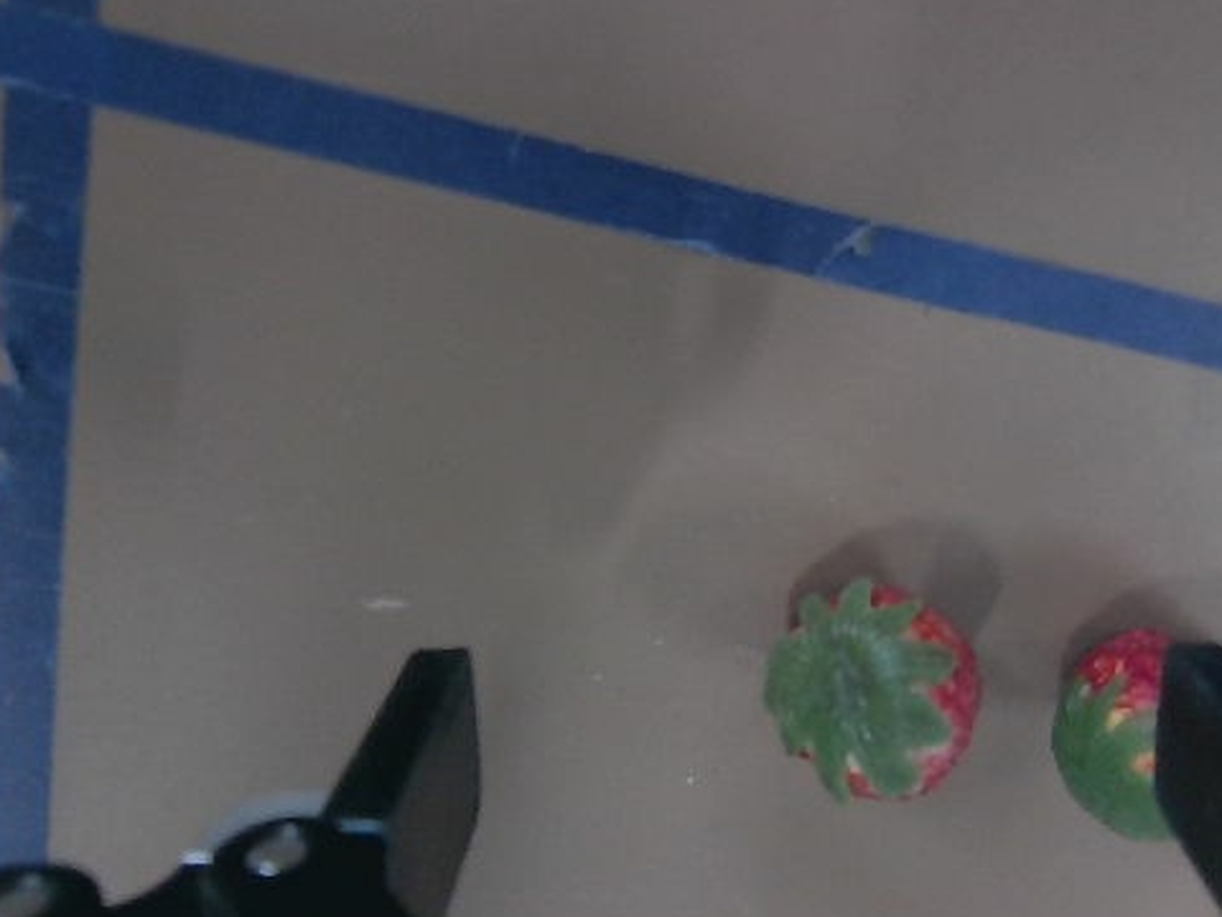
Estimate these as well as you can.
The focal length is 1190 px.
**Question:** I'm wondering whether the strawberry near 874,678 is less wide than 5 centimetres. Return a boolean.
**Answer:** True

